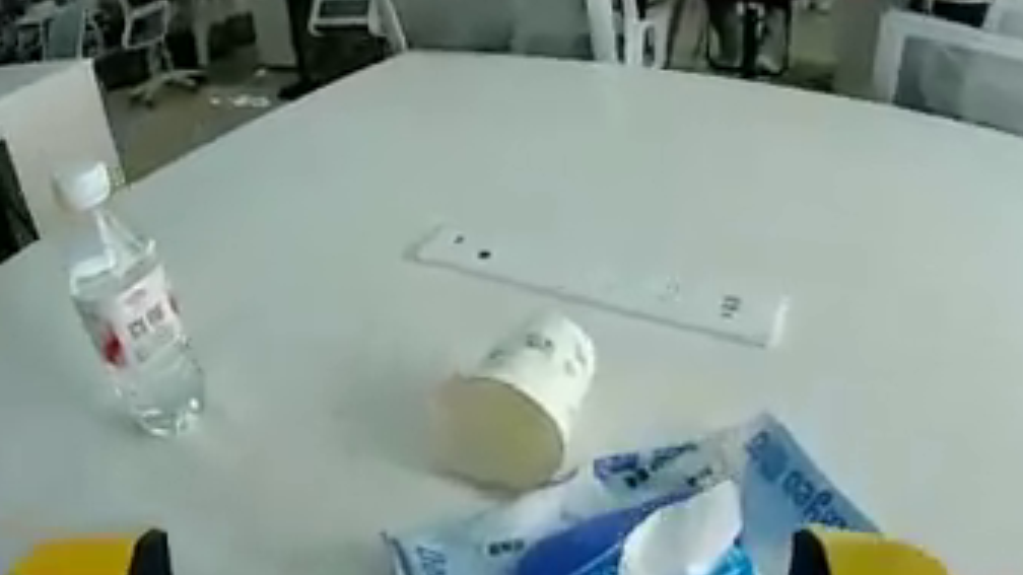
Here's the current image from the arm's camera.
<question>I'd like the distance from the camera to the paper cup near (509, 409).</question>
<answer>About 30.7 cm.</answer>
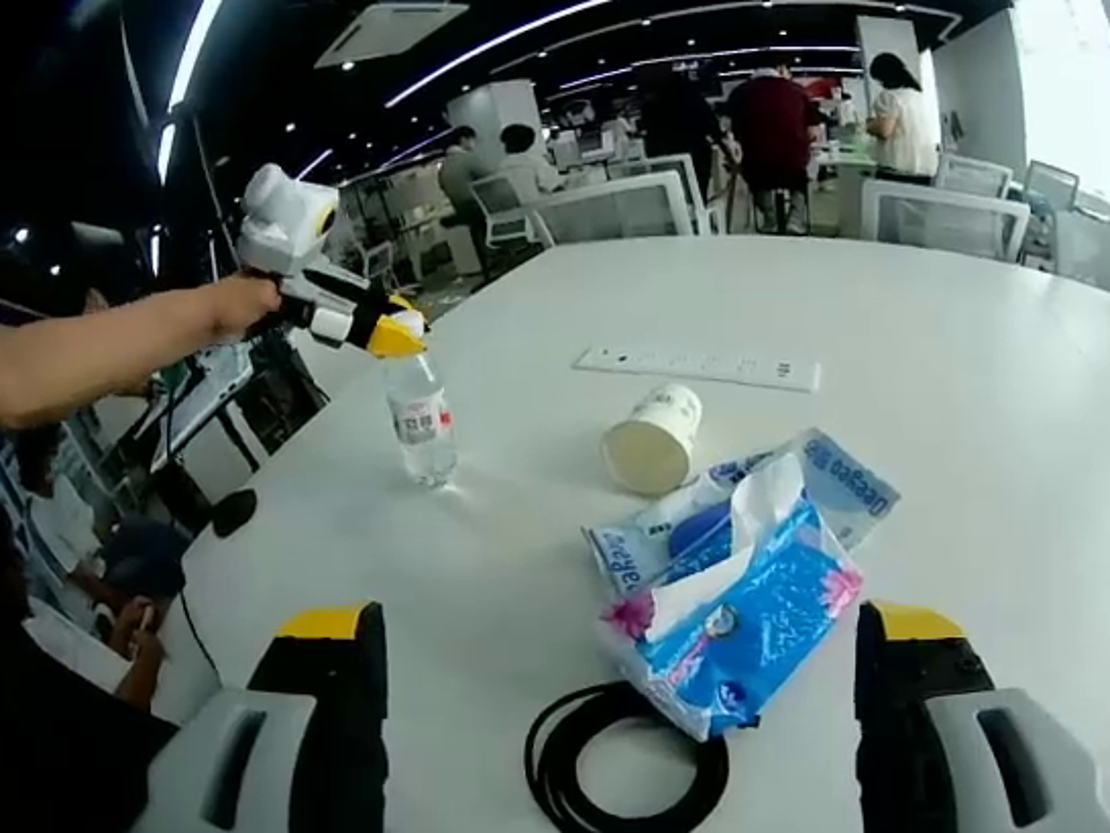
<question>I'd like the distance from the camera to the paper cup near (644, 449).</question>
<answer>About 33.9 cm.</answer>
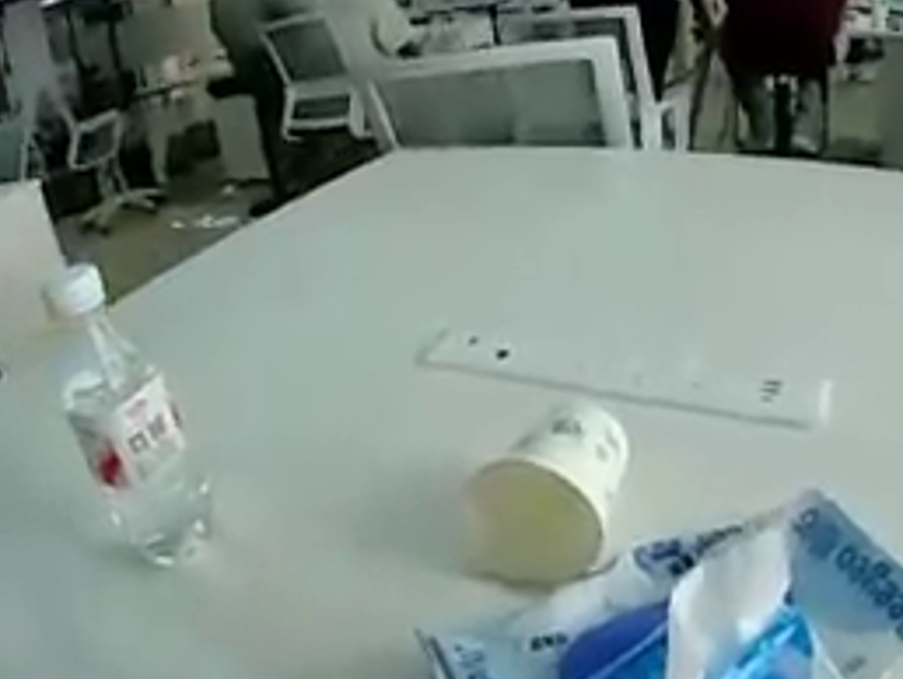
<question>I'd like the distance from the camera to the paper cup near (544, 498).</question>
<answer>About 34.3 cm.</answer>
